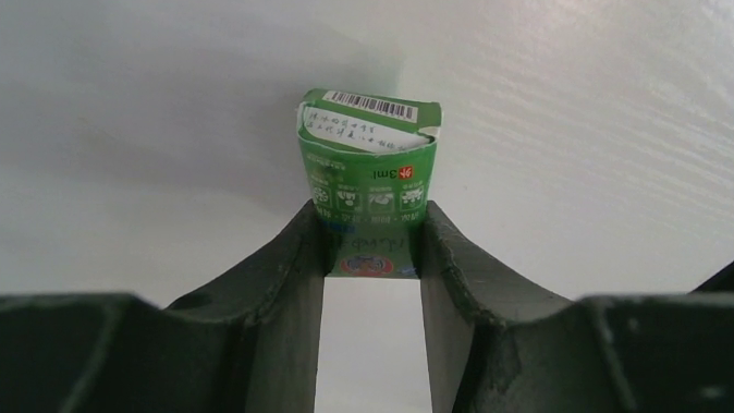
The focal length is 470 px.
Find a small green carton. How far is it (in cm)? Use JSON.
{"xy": [367, 134], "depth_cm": 10.6}
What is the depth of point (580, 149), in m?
0.147
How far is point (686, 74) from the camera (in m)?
0.131
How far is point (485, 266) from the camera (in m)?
0.091
